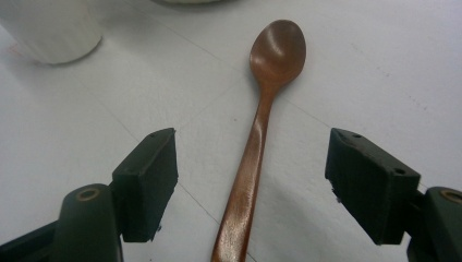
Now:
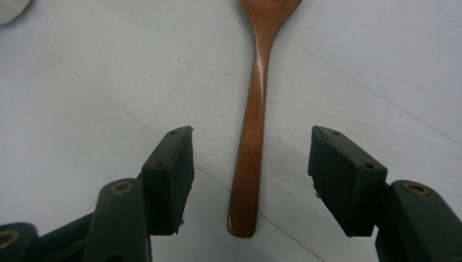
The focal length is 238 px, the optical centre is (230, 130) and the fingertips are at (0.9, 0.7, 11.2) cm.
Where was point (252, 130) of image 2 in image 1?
[250, 162]
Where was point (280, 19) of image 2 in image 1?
[282, 82]
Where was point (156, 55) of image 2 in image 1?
[175, 98]
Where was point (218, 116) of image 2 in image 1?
[219, 151]
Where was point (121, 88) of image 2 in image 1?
[137, 119]
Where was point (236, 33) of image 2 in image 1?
[245, 91]
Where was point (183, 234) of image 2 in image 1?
out of view
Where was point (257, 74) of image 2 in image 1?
[259, 117]
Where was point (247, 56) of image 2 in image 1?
[252, 108]
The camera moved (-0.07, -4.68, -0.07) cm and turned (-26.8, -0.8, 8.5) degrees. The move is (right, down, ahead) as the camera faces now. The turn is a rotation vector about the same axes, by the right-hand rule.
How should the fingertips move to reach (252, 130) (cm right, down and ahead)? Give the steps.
In image 1: (250, 162)
Lens distortion: small
Corrected for the turn = (250, 162) rotated by (26.8, 0.8, -8.5) degrees = (251, 44)
Parallax in y = 44 - 130 = -86 px
Pixels from centre = 44 - 130 = -86 px
Depth = (focal length × move down - pixels from centre × move ahead) / parallax = (238 × (-4.68) - (-86) × (-0.07)) / (-86) = (-1113.84 - 6.02) / (-86) = -1119.86 / (-86) = 13.0 cm
Right of the camera = (x - centre x) × depth / focal length = (252 - 230) × 13.0 / 238 = 1.2 cm
Down from the camera = (y - centre y) × depth / focal length = (130 - 130) × 13.0 / 238 = 0.0 cm
From the fingertips = (right, down, depth) - fingertips = (1.2, 0.0, 13.0) - (0.9, 0.7, 11.2) = (0.3, -0.7, 1.8) cm
Would the fingertips close on that exact spot? no
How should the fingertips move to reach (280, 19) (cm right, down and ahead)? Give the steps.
In image 1: (282, 82)
Lens distortion: small
Corrected for the turn = (282, 82) rotated by (26.8, 0.8, -8.5) degrees = (280, -68)
Parallax in y = -68 - 19 = -87 px
Pixels from centre = -68 - 130 = -198 px
Depth = (focal length × move down - pixels from centre × move ahead) / parallax = (238 × (-4.68) - (-198) × (-0.07)) / (-87) = (-1113.84 - 13.86) / (-87) = -1127.7 / (-87) = 13.0 cm
Right of the camera = (x - centre x) × depth / focal length = (280 - 230) × 13.0 / 238 = 2.7 cm
Down from the camera = (y - centre y) × depth / focal length = (19 - 130) × 13.0 / 238 = -6.1 cm
From the fingertips = (right, down, depth) - fingertips = (2.7, -6.1, 13.0) - (0.9, 0.7, 11.2) = (1.8, -6.8, 1.8) cm
Would the fingertips close on that exact spot? no
